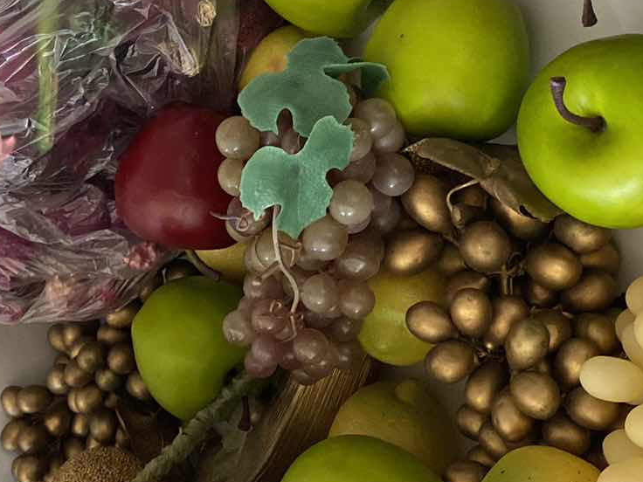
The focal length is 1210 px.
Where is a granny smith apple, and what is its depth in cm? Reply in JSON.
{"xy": [612, 130], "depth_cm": 45.3}
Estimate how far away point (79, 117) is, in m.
0.582
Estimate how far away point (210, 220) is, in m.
0.572
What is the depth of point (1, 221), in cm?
59.9
